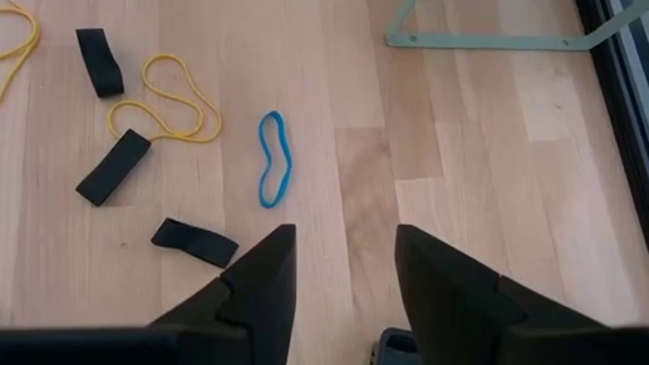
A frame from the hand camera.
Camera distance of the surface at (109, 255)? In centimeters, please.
28.6
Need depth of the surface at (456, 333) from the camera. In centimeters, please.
7.4
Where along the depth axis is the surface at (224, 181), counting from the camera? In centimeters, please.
31.6
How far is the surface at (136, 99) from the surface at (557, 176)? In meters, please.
0.377
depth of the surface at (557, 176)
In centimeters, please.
38.4
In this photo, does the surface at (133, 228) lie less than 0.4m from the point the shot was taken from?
Yes.
